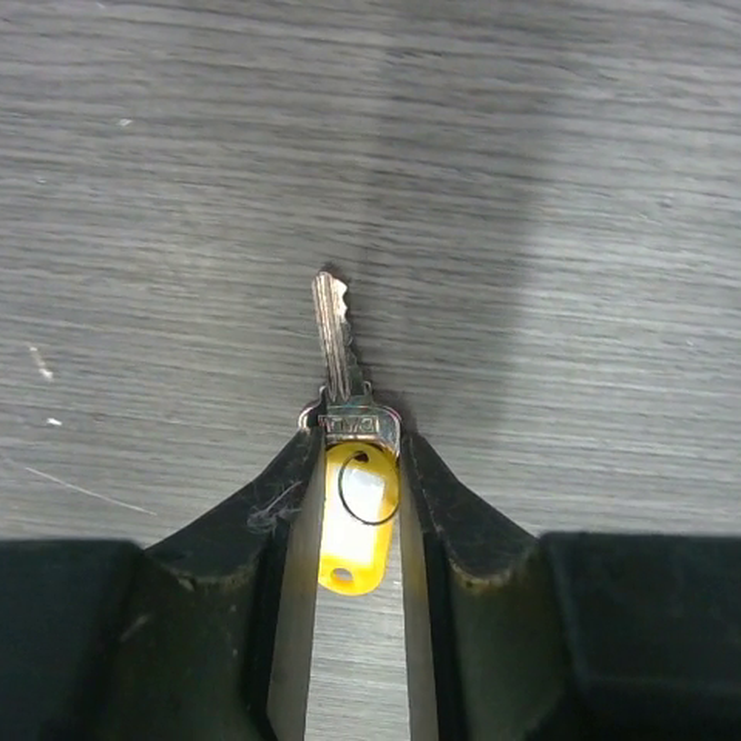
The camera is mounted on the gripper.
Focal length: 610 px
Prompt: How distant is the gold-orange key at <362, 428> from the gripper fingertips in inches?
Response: 0.4

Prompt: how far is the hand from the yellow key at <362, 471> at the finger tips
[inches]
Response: 0.4

